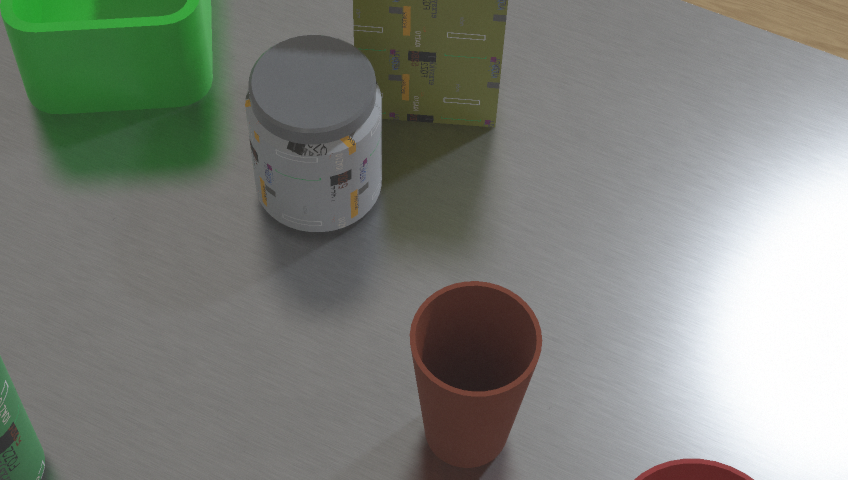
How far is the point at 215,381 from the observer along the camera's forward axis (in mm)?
894

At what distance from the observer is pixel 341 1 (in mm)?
1069

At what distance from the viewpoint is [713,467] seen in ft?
2.726

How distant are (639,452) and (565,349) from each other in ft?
0.266

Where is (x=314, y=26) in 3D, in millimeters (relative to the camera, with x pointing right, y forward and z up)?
(-79, 1055, 155)

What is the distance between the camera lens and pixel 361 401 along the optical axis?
0.888 meters

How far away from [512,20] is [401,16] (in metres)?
0.164

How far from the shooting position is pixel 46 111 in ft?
3.295

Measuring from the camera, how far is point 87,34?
0.941m

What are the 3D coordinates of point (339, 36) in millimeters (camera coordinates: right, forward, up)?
(-61, 1050, 147)

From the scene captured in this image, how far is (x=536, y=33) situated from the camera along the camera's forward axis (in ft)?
3.463

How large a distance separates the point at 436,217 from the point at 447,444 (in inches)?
7.20

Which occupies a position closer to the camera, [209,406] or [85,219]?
[209,406]

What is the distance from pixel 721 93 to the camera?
3.374 feet

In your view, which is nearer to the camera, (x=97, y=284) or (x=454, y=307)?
(x=454, y=307)

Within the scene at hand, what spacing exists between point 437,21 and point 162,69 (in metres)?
0.194
